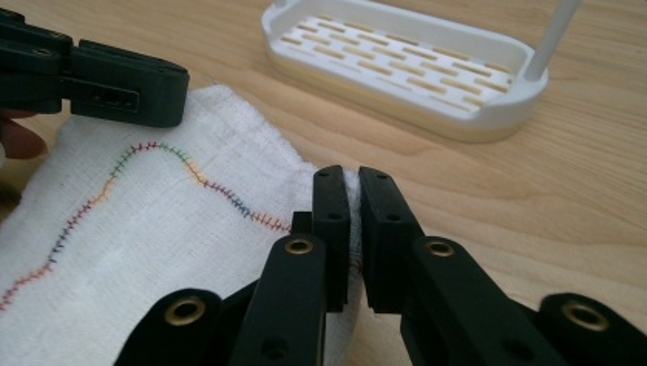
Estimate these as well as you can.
(1) Seen from the camera, which is farther off, the spot at (x=575, y=275) or the spot at (x=629, y=25)?
Solution: spot at (x=629, y=25)
(2) Seen from the camera, which is farther off, the spot at (x=391, y=305) or the spot at (x=567, y=223)?
Solution: spot at (x=567, y=223)
(3) Range to the spot at (x=518, y=170) in cm? Leave out the unit.
Solution: 16.2
(4) depth from camera for the spot at (x=576, y=145)
I need it in cm. Leave out the unit.
Solution: 17.0
(5) What's the depth of the spot at (x=431, y=206) in this frame in cm? Leave out the unit.
Solution: 15.2
(6) What's the spatial distance between the spot at (x=431, y=206) and the spot at (x=567, y=223) in cm? Leave out the unit.
Solution: 5.7
